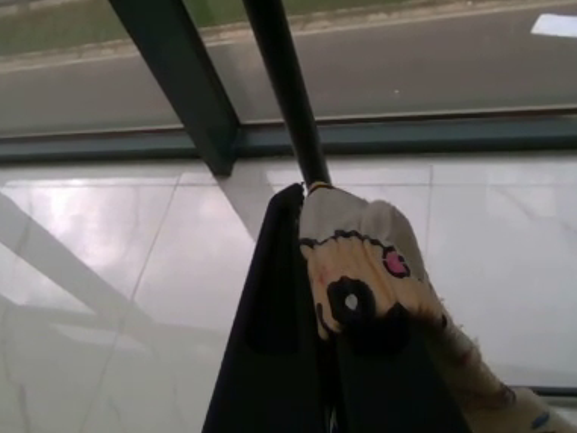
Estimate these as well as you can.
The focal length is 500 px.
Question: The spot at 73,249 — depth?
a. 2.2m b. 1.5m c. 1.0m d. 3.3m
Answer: b. 1.5m

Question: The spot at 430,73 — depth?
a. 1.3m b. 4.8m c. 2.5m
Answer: a. 1.3m

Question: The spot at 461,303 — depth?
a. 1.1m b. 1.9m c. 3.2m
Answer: a. 1.1m

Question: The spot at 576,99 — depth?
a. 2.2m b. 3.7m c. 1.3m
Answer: c. 1.3m

